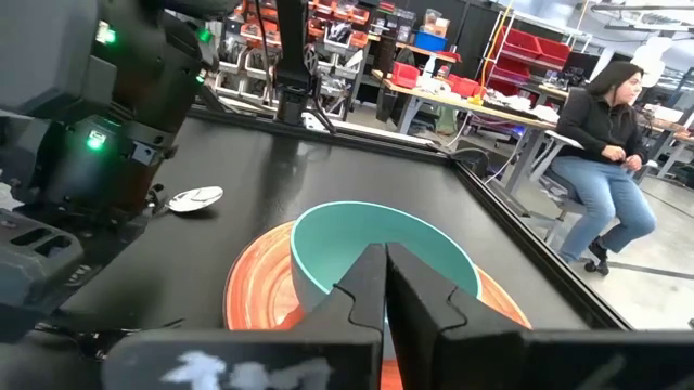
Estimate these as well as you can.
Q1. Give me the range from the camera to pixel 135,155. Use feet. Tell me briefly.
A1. 0.6 ft or so.

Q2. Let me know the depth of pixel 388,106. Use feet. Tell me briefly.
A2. Roughly 10.1 ft from the viewpoint.

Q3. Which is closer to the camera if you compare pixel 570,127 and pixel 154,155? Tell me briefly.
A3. Should be pixel 154,155.

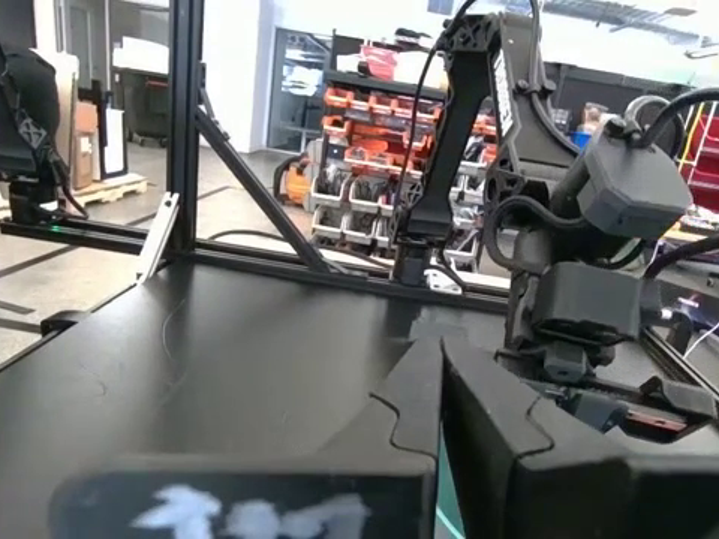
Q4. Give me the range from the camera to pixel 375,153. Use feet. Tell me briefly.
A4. 7.6 ft or so.

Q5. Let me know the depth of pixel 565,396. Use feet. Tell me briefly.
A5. Roughly 0.9 ft from the viewpoint.

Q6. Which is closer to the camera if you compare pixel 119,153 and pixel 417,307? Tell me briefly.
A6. Should be pixel 417,307.

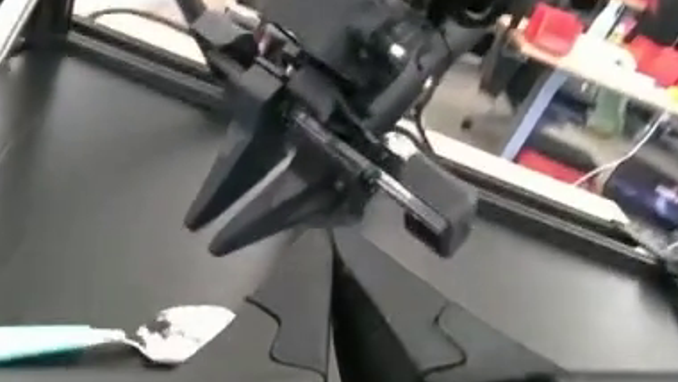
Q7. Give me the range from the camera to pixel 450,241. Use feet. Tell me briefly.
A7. 0.9 ft or so.

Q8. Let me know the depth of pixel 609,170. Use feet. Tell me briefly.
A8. Roughly 9.8 ft from the viewpoint.

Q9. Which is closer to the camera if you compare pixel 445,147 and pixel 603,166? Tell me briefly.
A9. Should be pixel 445,147.

